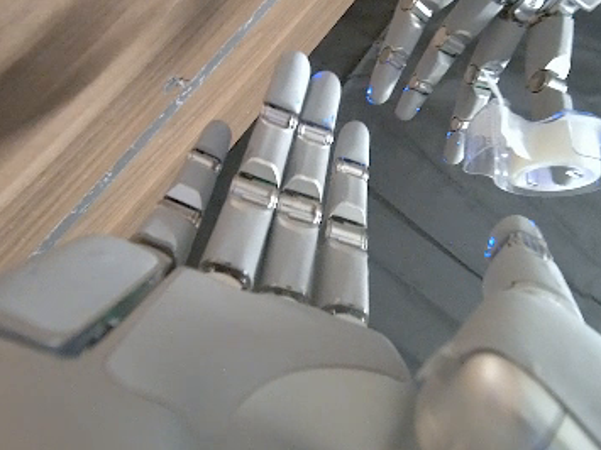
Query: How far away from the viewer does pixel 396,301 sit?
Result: 626 millimeters
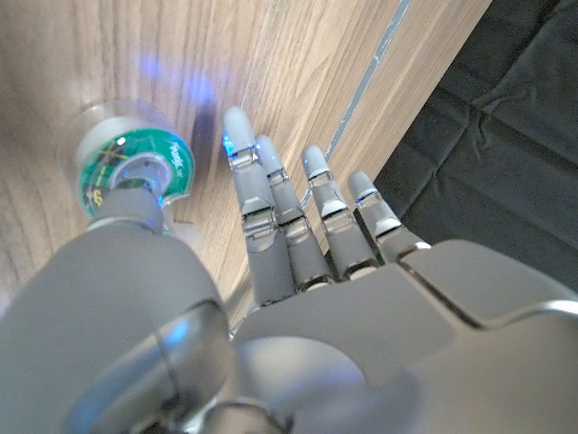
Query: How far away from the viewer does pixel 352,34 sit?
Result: 219 millimeters
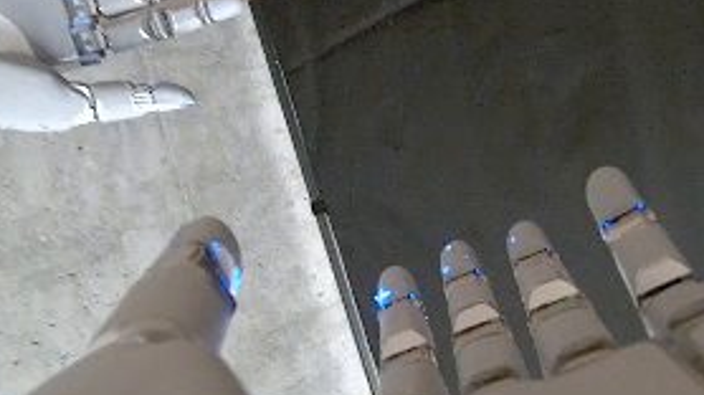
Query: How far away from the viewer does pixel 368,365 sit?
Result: 1057 millimeters
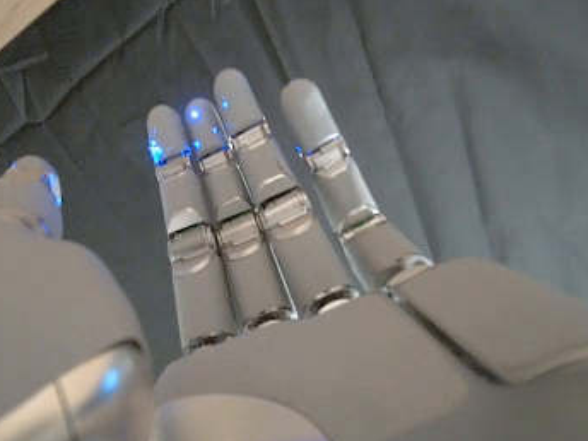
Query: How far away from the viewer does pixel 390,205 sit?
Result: 633 millimeters
